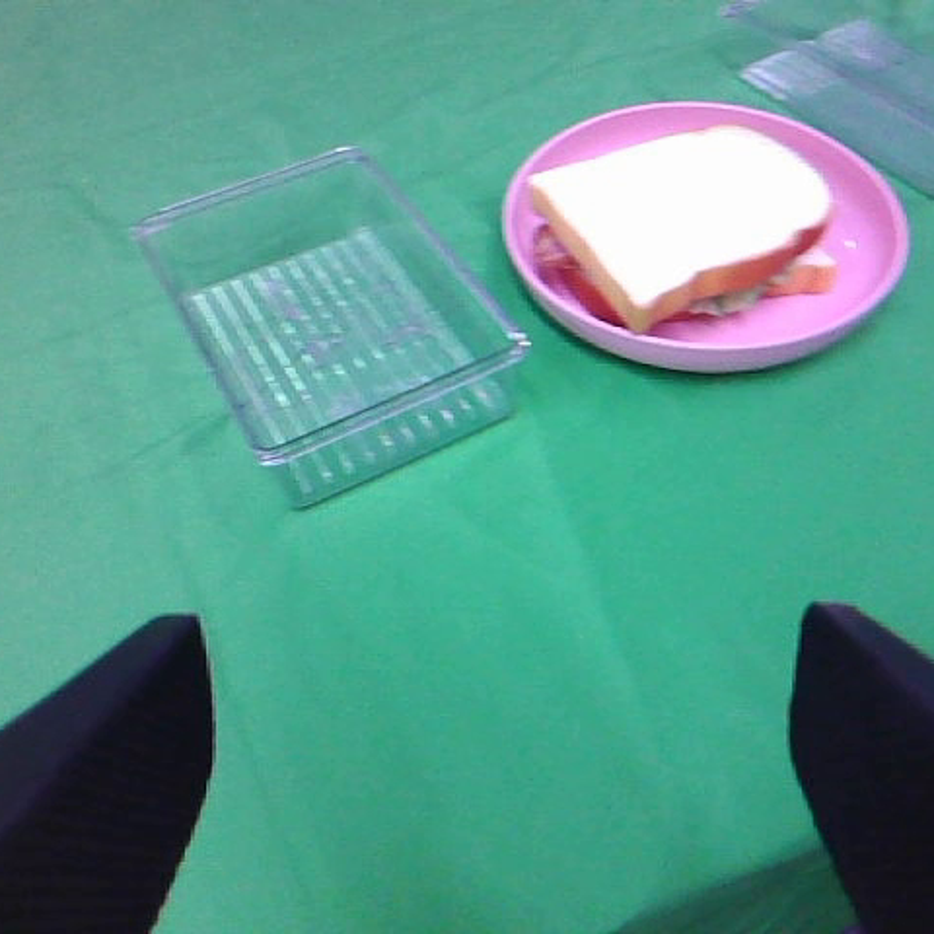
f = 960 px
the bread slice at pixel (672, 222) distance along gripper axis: 0.390 meters
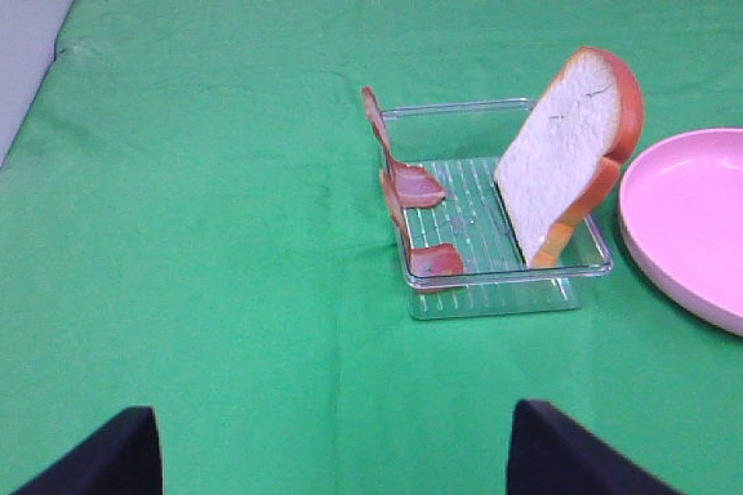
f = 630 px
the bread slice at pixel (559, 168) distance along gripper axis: 0.334 meters
